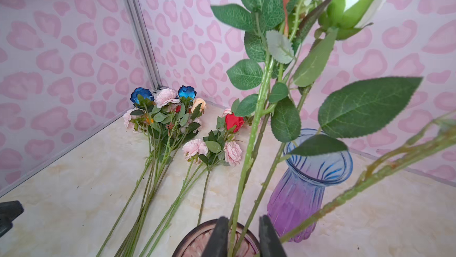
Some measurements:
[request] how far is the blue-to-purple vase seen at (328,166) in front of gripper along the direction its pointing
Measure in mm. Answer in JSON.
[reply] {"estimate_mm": 161}
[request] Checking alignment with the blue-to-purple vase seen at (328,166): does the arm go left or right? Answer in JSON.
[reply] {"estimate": "right"}
